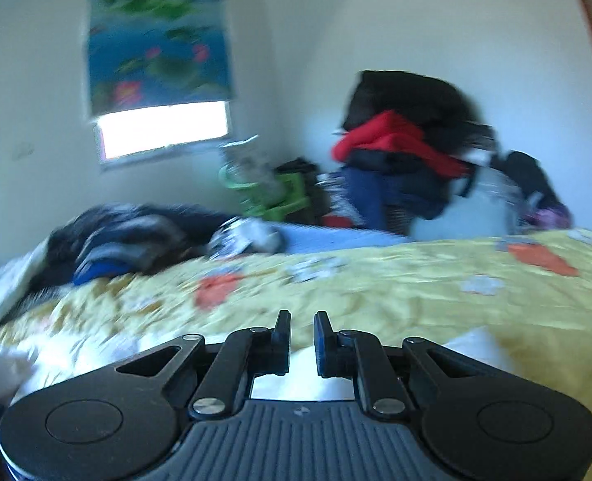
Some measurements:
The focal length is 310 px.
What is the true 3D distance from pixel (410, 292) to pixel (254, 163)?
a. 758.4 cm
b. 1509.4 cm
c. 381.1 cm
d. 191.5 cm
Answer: d
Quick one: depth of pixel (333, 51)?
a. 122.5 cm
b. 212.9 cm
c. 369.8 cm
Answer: b
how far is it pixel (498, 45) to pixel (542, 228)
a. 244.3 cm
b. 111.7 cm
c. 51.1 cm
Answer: b
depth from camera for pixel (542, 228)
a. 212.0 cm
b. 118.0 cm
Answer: b
